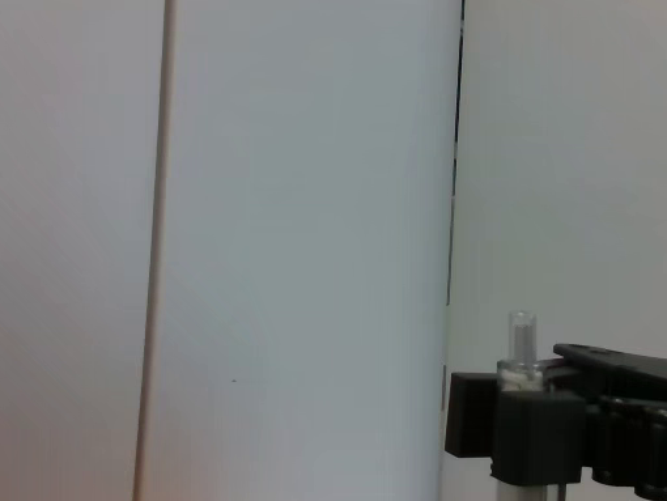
i need the depth for pixel (220, 301)
50 cm
i need the depth for pixel (349, 148)
63 cm
i need the depth for pixel (393, 412)
70 cm
i need the depth for pixel (415, 228)
73 cm
